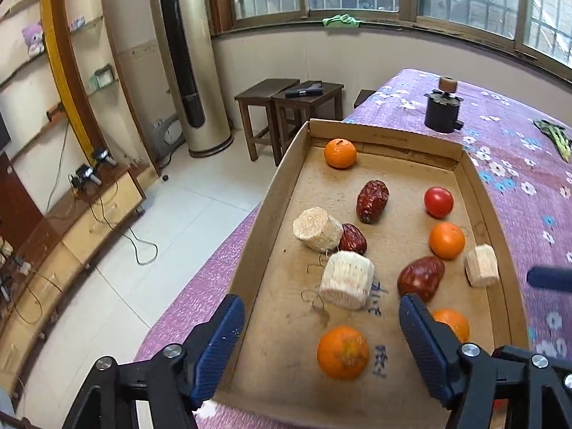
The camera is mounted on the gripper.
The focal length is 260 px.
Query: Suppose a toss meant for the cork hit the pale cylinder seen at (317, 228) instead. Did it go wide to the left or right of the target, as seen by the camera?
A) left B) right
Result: A
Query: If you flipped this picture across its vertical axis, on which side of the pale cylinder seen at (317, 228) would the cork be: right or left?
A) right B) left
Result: B
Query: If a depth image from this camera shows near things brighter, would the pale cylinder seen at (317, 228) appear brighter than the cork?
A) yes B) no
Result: A
